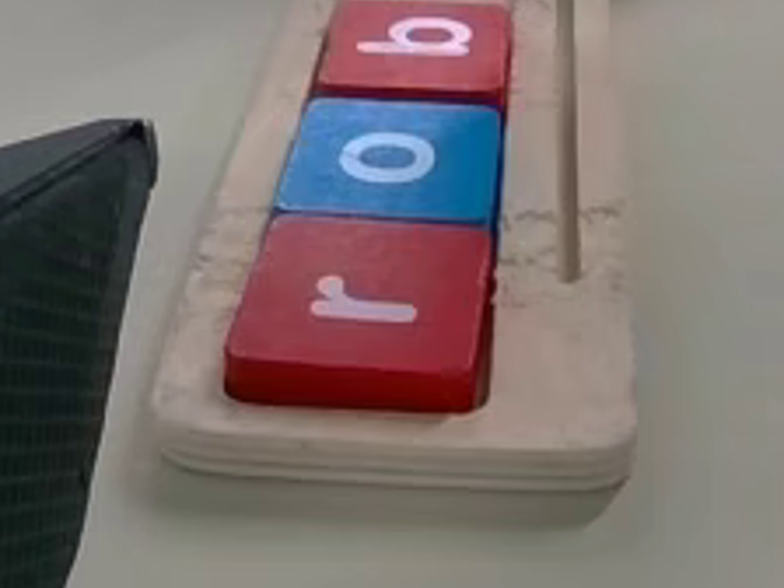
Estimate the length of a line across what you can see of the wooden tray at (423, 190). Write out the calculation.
Physical size ≈ 6.3 cm
Edges: (218, 190), (624, 190)
Size in pixels = 624 - 218 = 406 px
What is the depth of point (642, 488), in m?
0.18
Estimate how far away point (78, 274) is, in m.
0.09
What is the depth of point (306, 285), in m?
0.18
